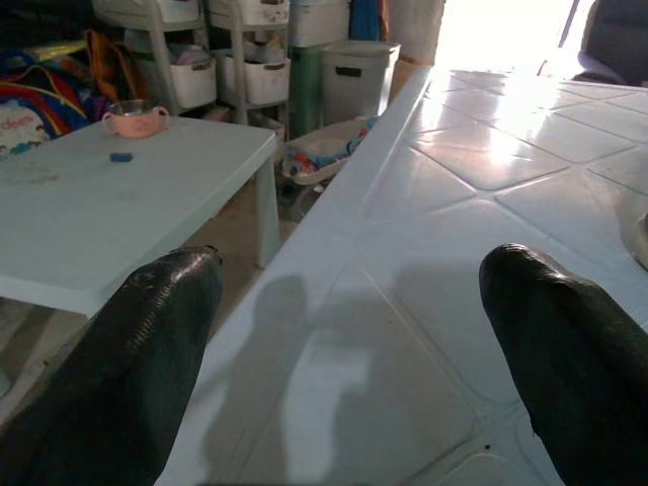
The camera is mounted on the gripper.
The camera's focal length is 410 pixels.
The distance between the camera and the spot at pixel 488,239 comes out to 0.236 m.
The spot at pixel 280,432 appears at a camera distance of 0.130 m.
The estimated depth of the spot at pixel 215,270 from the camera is 0.098 m.
